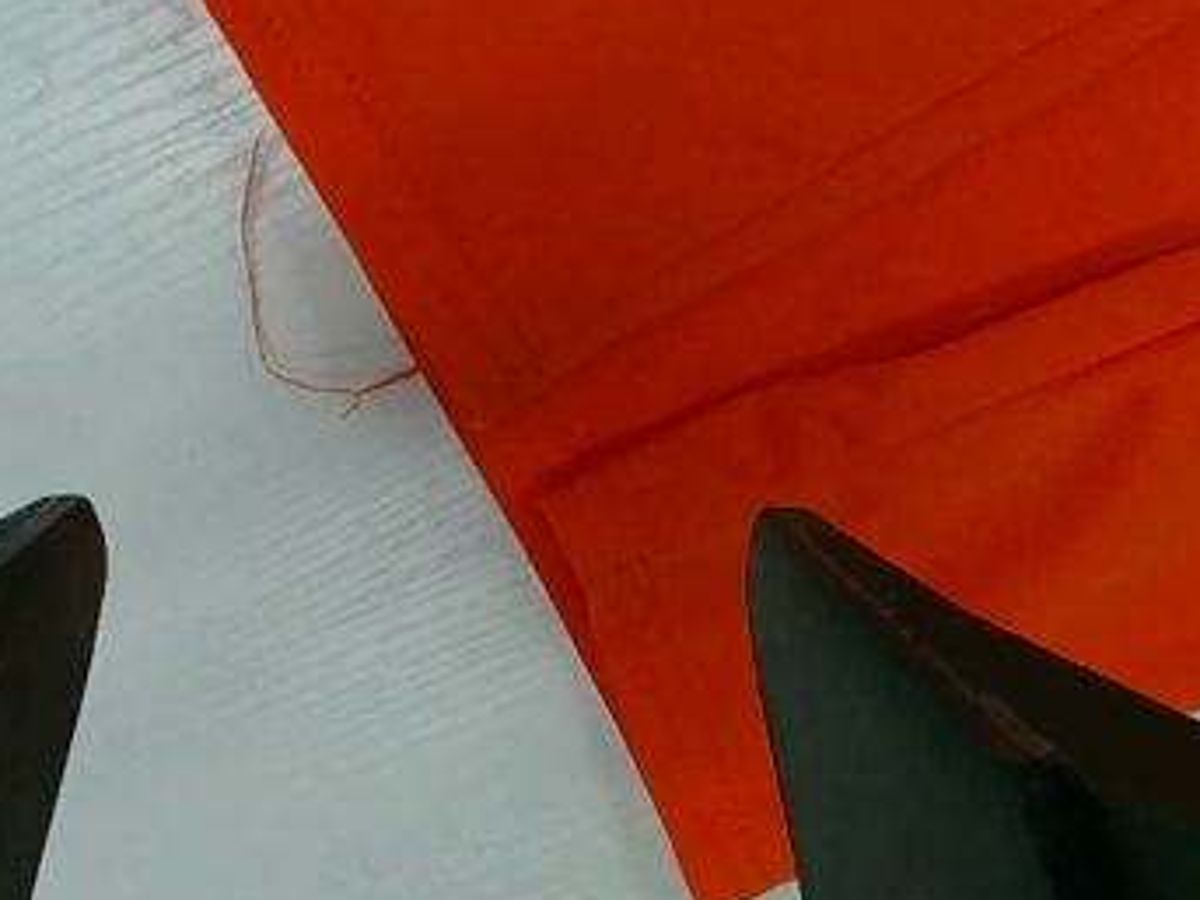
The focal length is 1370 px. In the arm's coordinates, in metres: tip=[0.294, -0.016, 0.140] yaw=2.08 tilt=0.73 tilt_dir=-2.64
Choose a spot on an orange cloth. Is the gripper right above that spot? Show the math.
Orange cloth: pixel (925, 36)
Spot straight below the gripper: (443, 367)
Offset right in the picture: about 0.090 m
Offset up in the picture: about 0.063 m
Picture right, in the arm's axes = (cos(yaw), sin(yaw)) = (cos(2.08), sin(2.08)) = (-0.487, 0.873)
Picture up, in the arm's axes = (-sin(yaw), cos(yaw)) = (-0.873, -0.487)
Move = offset right * picture right + offset up * picture up = 0.090 * (-0.487, 0.873) + 0.063 * (-0.873, -0.487) = (-0.099, 0.048) m
Goal = tip + move = (0.294, -0.016) + (-0.099, 0.048) = (0.195, 0.032) m
Length of the move = sqrt((-0.099)^2 + 0.048^2) = 0.110 m
Lined up (within 0.02 m)? 0.110 >= 0.02, so no
